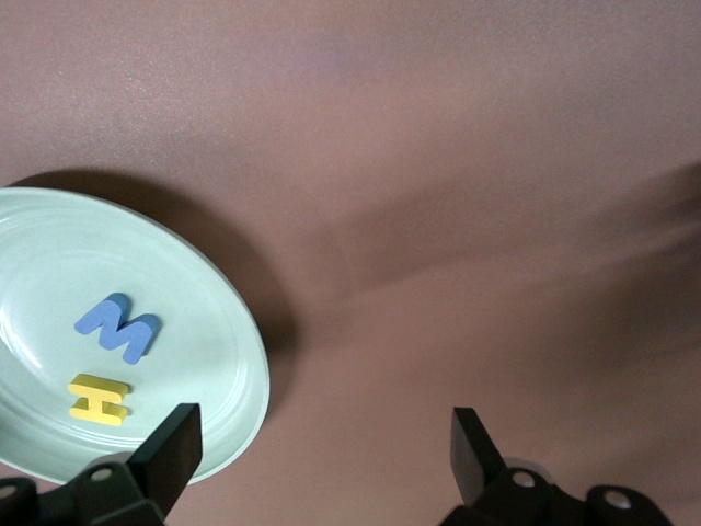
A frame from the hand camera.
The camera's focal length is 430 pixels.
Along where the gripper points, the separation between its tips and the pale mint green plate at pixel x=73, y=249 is 2.4 in.
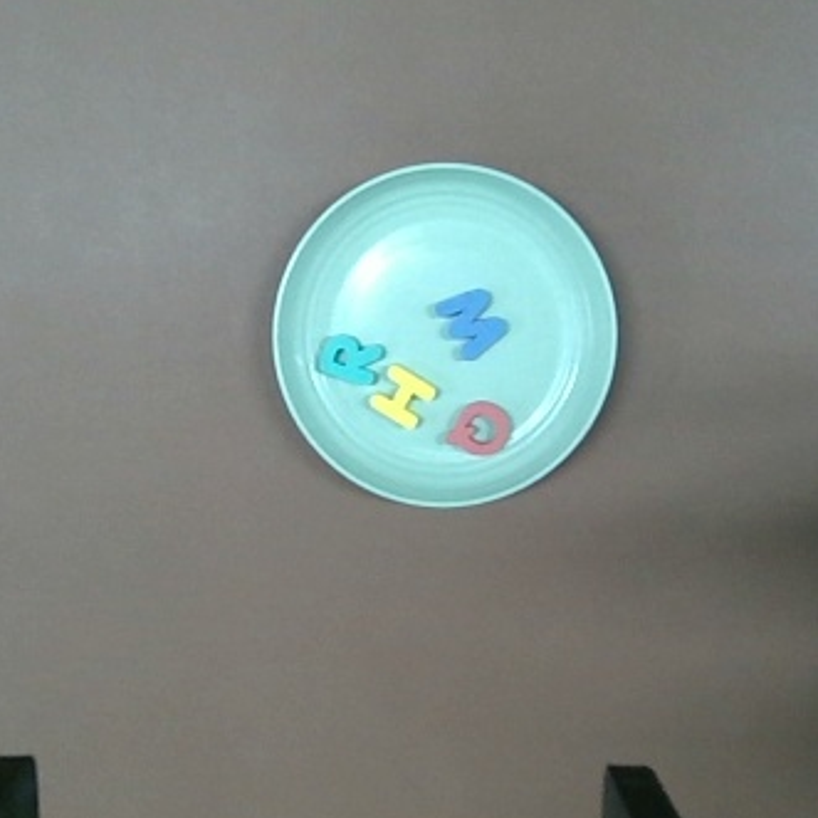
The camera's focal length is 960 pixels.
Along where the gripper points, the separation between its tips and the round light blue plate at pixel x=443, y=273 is 16.5 in.
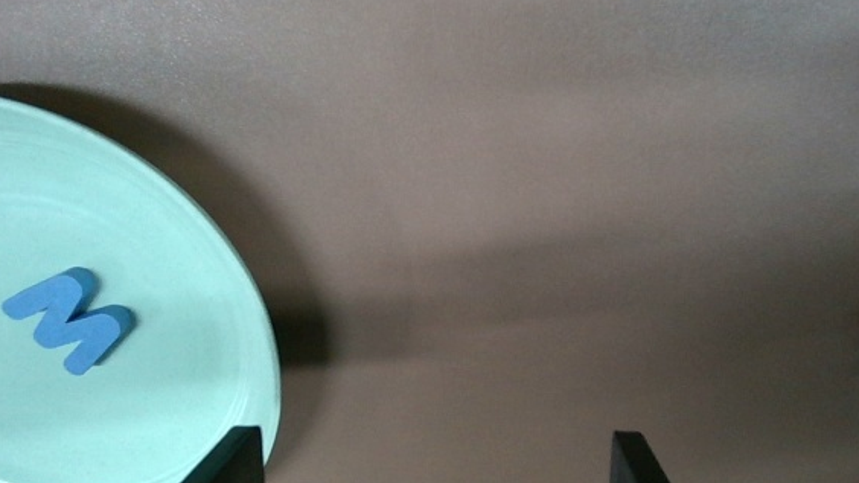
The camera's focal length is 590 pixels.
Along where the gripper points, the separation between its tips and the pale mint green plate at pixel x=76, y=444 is 3.2 in.
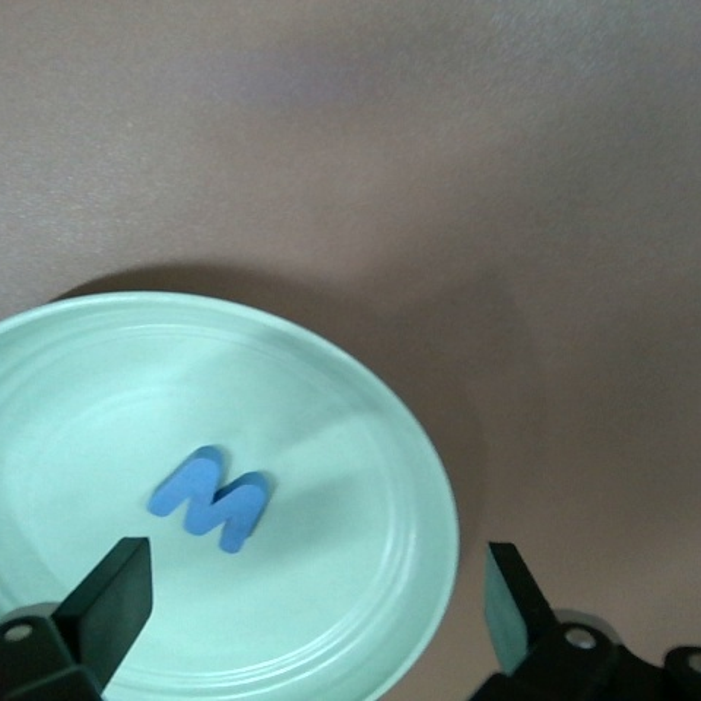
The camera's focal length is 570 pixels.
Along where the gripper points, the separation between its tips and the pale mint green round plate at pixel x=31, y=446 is 1.5 in.
